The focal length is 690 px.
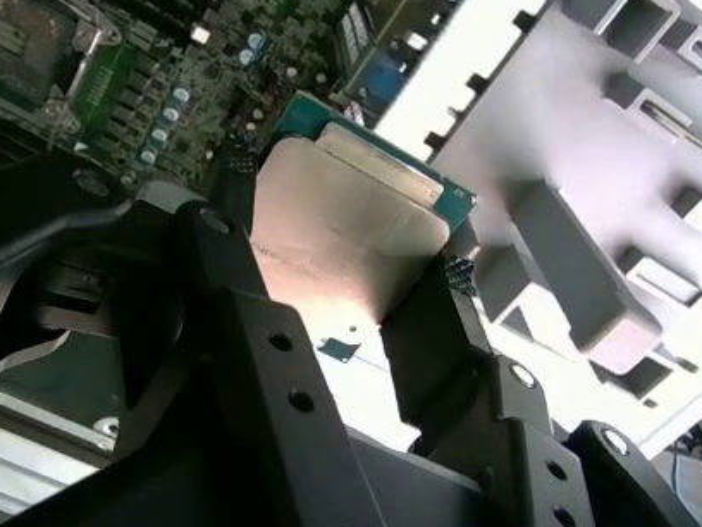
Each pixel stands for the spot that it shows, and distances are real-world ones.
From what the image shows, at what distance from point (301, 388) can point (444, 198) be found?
0.075 m

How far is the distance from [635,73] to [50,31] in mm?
314

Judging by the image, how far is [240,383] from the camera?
7.8 centimetres

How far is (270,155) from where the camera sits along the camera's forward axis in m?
0.135

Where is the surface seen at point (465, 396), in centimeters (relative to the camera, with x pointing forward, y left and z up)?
(12.1, -2.0, -2.3)

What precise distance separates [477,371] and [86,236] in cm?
7.0

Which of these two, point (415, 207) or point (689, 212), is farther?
point (689, 212)

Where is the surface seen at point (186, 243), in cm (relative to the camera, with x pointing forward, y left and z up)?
(10.3, 2.5, 0.3)

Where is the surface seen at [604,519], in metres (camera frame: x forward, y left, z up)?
(0.106, -0.038, -0.039)

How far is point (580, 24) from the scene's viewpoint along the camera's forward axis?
353 mm

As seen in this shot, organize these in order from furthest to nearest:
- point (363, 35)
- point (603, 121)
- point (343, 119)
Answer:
point (603, 121)
point (363, 35)
point (343, 119)

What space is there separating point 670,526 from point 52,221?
0.096 m

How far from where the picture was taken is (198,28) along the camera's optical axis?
32.8 centimetres

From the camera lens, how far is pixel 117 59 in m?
0.350

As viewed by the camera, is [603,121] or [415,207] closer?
[415,207]

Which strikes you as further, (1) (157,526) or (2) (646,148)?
(2) (646,148)

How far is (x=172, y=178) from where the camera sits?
1.268 feet

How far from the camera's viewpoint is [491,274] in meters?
0.448

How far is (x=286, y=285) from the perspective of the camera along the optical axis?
144 millimetres

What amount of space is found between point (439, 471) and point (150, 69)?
1.019ft

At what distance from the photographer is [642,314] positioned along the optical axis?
30.8 cm

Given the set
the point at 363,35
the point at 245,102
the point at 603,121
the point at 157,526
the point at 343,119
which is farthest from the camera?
the point at 603,121
